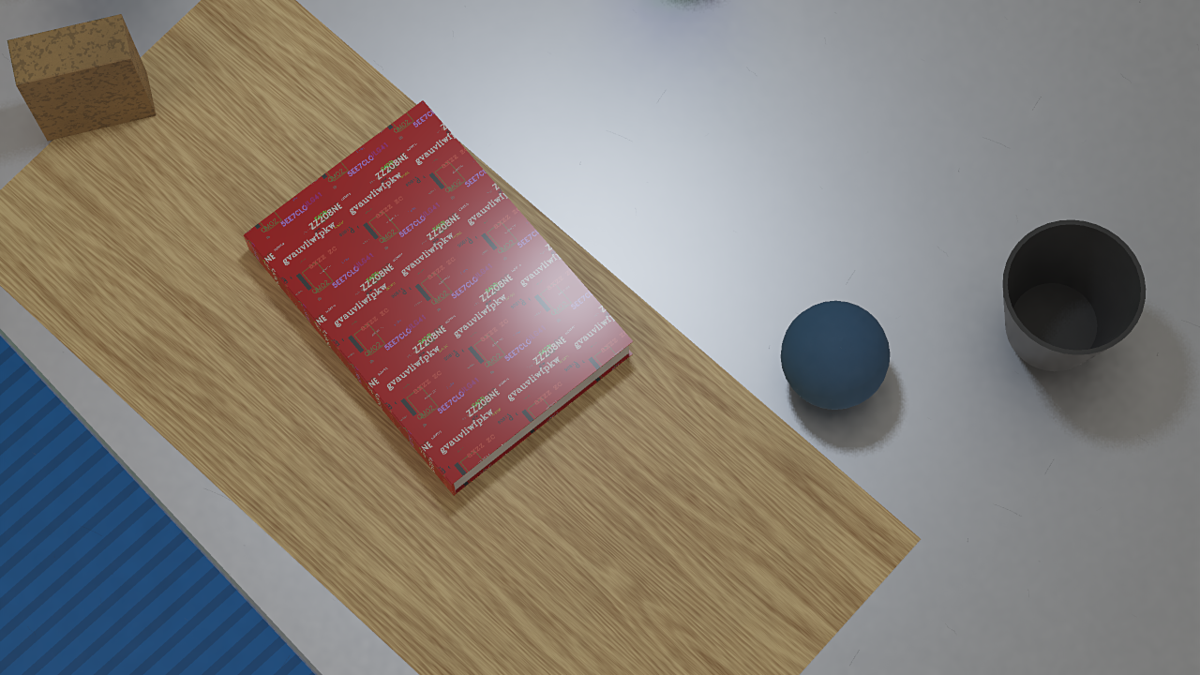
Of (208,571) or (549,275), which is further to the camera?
(208,571)

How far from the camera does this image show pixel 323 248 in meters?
1.55

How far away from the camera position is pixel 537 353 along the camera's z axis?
5.025 feet

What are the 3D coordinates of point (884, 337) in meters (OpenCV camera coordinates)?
(0.173, 0.000, 1.512)

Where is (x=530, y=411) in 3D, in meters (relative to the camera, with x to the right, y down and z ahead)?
(-0.043, 0.045, 1.520)

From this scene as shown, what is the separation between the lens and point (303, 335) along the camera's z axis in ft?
5.13

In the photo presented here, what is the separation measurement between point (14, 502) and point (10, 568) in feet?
0.21

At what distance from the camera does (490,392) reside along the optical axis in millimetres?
1524

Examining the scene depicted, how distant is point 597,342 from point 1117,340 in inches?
12.36

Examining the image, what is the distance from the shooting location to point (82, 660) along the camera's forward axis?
228.6 centimetres

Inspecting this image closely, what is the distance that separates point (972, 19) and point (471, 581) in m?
0.49

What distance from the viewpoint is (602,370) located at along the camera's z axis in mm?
1548

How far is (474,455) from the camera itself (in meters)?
1.51

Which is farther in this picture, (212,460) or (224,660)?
(224,660)

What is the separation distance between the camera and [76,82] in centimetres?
153.7

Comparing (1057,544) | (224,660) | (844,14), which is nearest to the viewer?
(1057,544)

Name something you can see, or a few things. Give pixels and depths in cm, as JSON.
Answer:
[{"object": "ball", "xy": [835, 354], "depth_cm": 149.0}, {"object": "book", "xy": [439, 296], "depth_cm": 154.3}]

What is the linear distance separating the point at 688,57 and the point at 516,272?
194 millimetres
